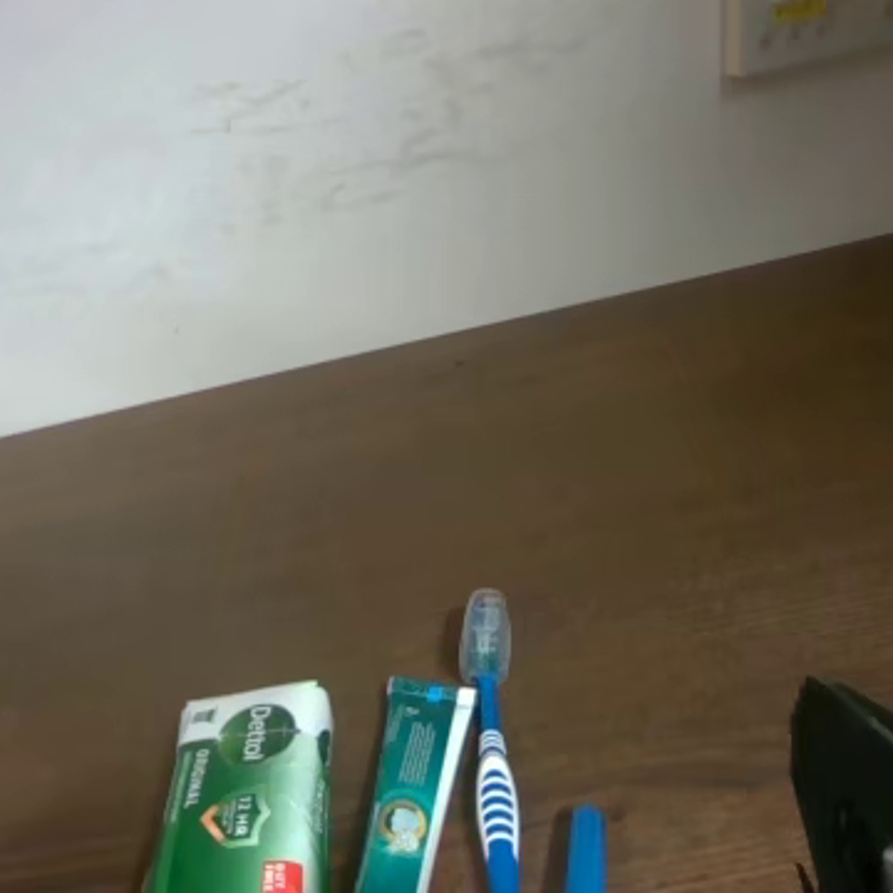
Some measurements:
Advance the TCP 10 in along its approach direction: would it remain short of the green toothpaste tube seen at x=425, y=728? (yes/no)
no
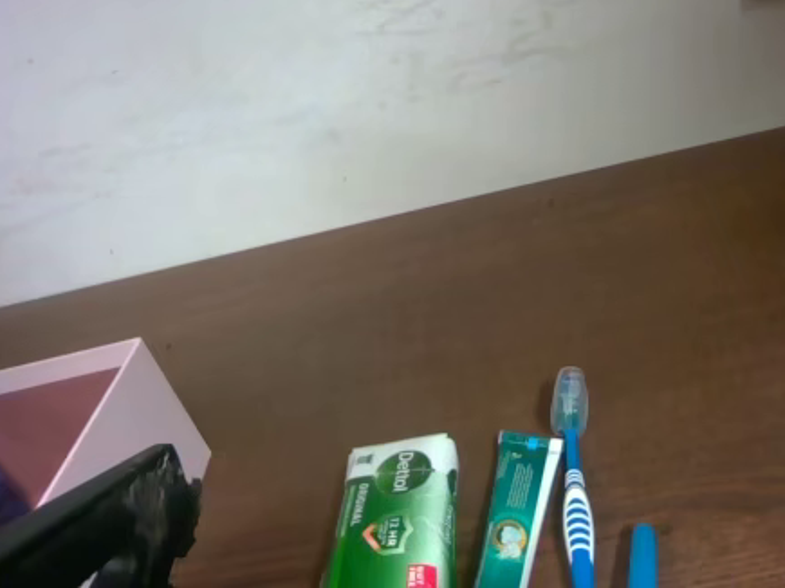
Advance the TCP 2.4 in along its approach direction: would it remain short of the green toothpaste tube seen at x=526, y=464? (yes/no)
yes
